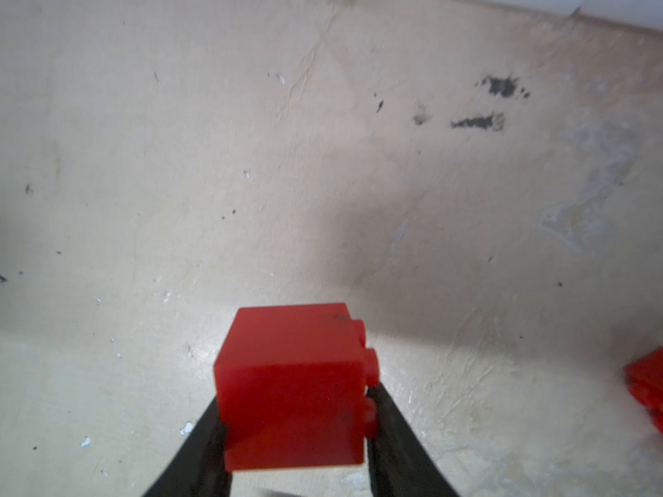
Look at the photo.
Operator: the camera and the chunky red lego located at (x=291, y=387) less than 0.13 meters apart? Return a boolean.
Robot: true
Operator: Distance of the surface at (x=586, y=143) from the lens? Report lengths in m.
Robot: 0.14 meters
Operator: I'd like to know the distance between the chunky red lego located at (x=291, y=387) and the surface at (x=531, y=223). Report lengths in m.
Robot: 0.14 meters
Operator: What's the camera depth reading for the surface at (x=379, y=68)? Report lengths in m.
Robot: 0.15 meters
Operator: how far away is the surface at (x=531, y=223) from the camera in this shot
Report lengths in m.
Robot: 0.15 meters
